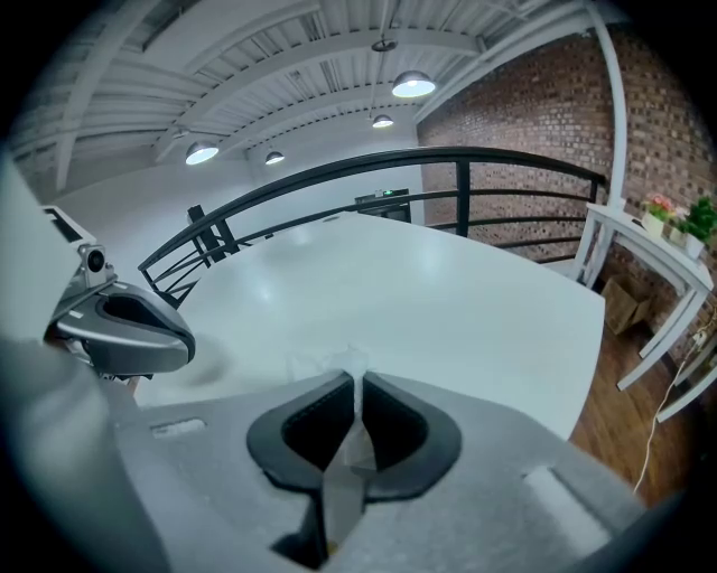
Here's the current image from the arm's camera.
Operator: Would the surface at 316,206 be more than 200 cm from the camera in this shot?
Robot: yes
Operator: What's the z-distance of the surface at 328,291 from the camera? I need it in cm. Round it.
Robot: 22
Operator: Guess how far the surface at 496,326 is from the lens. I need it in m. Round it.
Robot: 0.12
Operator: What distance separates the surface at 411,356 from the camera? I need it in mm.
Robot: 124
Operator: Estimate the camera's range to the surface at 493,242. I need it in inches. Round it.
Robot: 99
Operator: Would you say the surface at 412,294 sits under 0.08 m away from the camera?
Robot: no
